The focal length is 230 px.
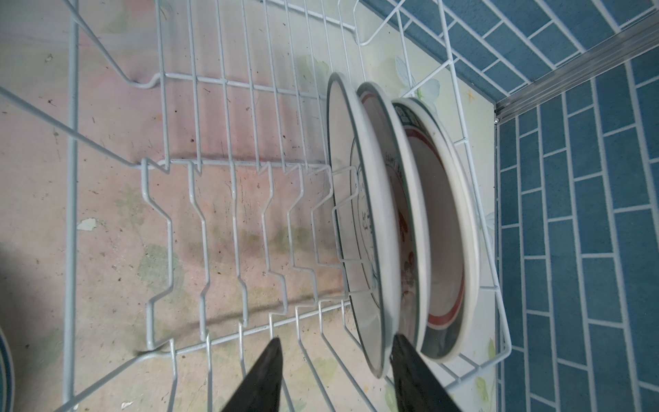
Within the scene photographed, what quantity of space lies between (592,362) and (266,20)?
626 mm

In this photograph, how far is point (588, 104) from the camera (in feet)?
1.37

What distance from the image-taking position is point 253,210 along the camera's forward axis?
248 millimetres

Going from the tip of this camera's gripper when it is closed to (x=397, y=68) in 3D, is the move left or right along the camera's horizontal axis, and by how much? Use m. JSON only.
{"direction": "right", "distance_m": 0.105}

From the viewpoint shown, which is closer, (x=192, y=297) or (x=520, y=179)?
(x=192, y=297)

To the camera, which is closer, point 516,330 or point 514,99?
point 516,330

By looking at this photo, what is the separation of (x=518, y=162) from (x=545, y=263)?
209 mm

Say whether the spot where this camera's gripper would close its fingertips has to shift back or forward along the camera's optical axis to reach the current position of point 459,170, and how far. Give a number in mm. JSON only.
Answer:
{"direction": "forward", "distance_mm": 22}

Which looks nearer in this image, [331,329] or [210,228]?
[210,228]

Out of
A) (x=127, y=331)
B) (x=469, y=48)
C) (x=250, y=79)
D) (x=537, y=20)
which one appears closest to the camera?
(x=127, y=331)

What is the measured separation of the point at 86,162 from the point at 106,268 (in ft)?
0.28

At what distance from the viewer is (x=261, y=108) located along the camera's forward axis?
26.9 cm

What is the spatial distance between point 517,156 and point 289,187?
518mm

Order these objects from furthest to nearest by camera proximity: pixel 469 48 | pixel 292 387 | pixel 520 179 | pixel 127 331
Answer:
pixel 520 179 > pixel 469 48 > pixel 292 387 > pixel 127 331

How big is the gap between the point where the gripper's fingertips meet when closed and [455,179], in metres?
0.09

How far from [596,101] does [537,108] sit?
0.09 metres

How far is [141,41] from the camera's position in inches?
8.91

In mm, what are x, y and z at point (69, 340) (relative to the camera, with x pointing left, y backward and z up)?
(202, -175, -88)

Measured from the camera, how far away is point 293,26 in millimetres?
305

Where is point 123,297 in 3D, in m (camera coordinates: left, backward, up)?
(0.176, -0.192, -0.063)

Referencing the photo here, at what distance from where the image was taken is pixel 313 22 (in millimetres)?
322

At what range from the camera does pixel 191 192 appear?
0.23m

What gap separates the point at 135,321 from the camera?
0.19m

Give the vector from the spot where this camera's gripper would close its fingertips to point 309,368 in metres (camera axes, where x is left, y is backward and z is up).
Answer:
(0.027, -0.153, -0.102)

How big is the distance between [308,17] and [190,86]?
190mm

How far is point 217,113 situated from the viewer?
0.25 meters

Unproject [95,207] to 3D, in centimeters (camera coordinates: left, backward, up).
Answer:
(20.0, -19.3, 0.7)
